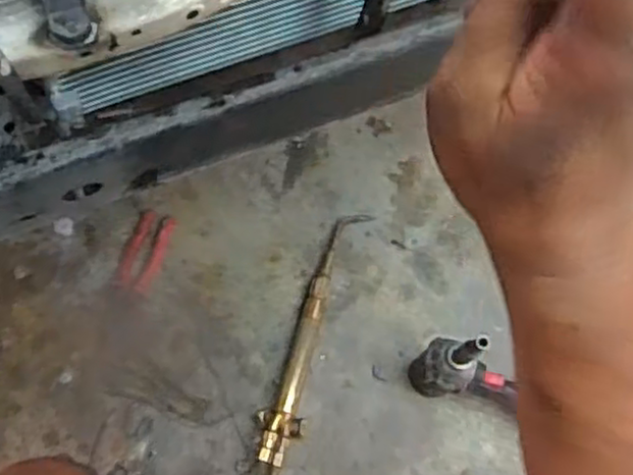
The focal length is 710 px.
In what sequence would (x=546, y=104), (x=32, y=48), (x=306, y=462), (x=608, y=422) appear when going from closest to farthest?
(x=546, y=104) < (x=608, y=422) < (x=32, y=48) < (x=306, y=462)

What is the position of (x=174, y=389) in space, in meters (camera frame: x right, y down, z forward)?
(-0.192, 0.204, 0.937)

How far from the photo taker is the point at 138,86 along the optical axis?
698mm

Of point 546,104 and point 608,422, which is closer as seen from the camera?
point 546,104

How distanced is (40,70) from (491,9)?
39.3 cm

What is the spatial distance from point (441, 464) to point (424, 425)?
51 millimetres

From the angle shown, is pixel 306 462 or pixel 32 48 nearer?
pixel 32 48

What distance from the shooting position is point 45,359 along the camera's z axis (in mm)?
935

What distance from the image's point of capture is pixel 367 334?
3.191 ft

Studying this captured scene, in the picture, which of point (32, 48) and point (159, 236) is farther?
point (159, 236)

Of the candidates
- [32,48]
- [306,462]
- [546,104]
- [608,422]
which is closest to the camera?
[546,104]

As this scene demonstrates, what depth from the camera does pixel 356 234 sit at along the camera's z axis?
1015 mm

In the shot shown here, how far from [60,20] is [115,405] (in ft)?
1.780

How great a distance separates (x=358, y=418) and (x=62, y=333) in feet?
1.344

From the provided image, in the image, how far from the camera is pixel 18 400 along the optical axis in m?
0.906

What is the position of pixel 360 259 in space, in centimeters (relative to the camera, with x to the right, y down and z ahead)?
(5.6, 3.1, 101.3)

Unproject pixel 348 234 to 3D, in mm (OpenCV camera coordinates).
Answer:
(39, -4, 1017)

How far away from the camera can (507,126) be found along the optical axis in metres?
0.239

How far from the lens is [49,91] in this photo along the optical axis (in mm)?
655

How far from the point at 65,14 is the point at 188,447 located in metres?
0.606

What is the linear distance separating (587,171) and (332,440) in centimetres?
75.6

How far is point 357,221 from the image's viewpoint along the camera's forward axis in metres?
1.016

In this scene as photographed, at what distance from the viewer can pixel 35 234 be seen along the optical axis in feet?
3.148
